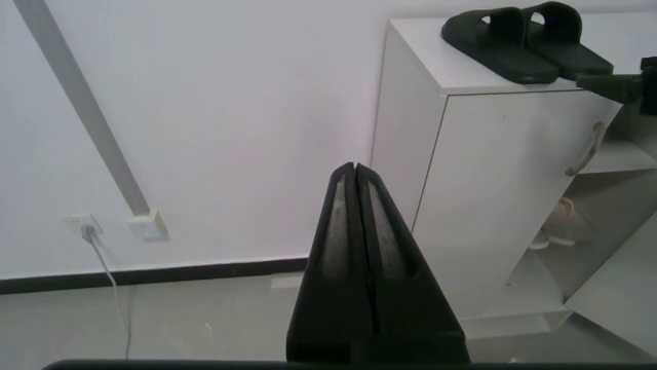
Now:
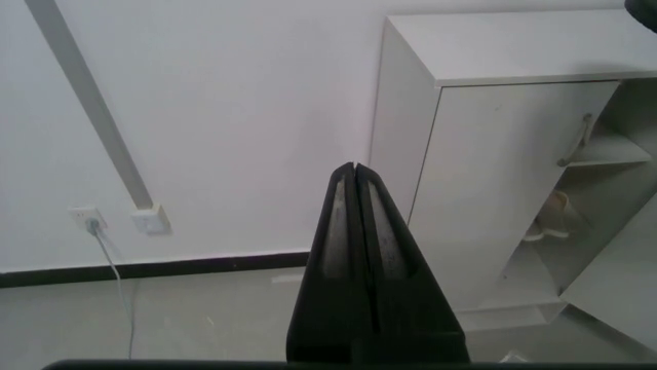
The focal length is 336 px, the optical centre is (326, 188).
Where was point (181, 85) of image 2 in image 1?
[178, 90]
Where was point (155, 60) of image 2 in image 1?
[151, 64]
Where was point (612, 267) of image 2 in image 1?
[619, 276]
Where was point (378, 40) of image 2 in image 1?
[380, 44]
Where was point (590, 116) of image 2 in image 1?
[601, 125]
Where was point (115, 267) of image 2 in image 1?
[111, 274]
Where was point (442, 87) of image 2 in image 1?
[449, 96]
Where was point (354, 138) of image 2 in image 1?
[355, 143]
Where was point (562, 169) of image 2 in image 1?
[570, 178]
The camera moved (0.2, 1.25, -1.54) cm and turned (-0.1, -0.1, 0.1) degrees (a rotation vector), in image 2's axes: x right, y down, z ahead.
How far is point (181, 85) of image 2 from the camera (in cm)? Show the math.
Same point in image 1: (178, 90)
Lens distortion: small
Corrected for the turn = (178, 90) rotated by (0.1, 0.1, -0.1) degrees = (178, 90)
Parallax in y = 90 - 85 = 5 px, too small to triangulate
Depth ≈ 59.8 cm
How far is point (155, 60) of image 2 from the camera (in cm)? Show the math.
Same point in image 1: (151, 64)
Lens distortion: small
Corrected for the turn = (151, 64) rotated by (0.1, 0.1, -0.1) degrees = (151, 64)
Parallax in x = 151 - 155 = -4 px, too small to triangulate
Depth ≈ 56.6 cm
